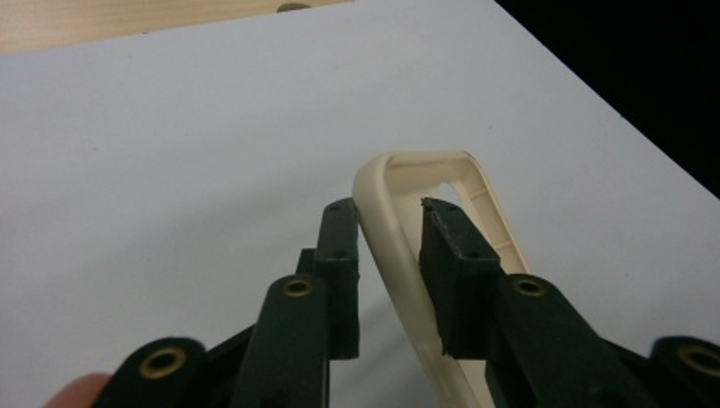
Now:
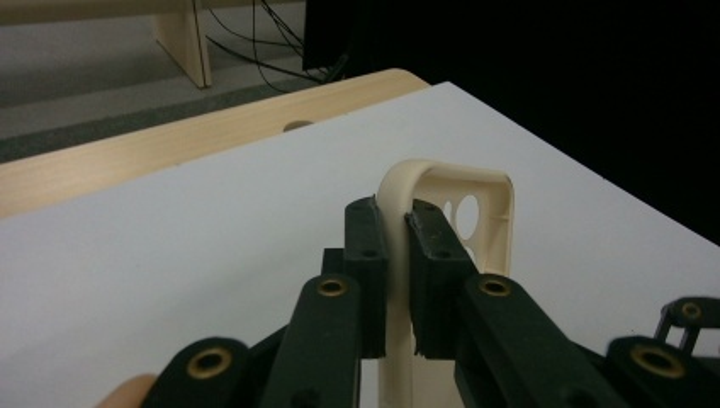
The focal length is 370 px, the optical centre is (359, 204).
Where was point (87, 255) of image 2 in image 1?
[28, 129]
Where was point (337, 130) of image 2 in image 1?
[340, 19]
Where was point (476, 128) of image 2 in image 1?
[496, 41]
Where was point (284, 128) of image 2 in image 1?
[278, 8]
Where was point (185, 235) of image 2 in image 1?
[153, 119]
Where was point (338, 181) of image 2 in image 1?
[337, 79]
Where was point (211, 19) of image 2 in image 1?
out of view
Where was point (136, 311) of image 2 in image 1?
[92, 202]
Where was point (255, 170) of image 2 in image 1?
[240, 53]
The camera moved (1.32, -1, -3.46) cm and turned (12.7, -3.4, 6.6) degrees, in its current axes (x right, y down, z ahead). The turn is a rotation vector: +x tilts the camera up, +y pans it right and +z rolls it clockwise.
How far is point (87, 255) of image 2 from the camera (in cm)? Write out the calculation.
Same point in image 1: (28, 129)
Lens distortion: small
Without the rotation = (28, 129) rotated by (-12.7, 3.4, -6.6) degrees = (67, 248)
Disparity in x = 67 - 87 = -20 px
Pixels from centre = 67 - 359 = -292 px
Depth = (focal length × move right - pixels from centre × move ahead) / disparity = (370 × 1.32 - (-292) × (-3.46)) / (-20) = (488.4 - 1010.32) / (-20) = -521.92 / (-20) = 26.1 cm
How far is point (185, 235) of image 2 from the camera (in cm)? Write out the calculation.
Same point in image 1: (153, 119)
Lens distortion: small
Without the rotation = (153, 119) rotated by (-12.7, 3.4, -6.6) degrees = (181, 225)
Disparity in y = 225 - 235 = -10 px
Pixels from centre = 225 - 204 = 21 px
Depth = (focal length × move down - pixels from centre × move ahead) / disparity = (370 × (-1) - 21 × (-3.46)) / (-10) = (-370 - (-72.66)) / (-10) = -297.34 / (-10) = 29.7 cm
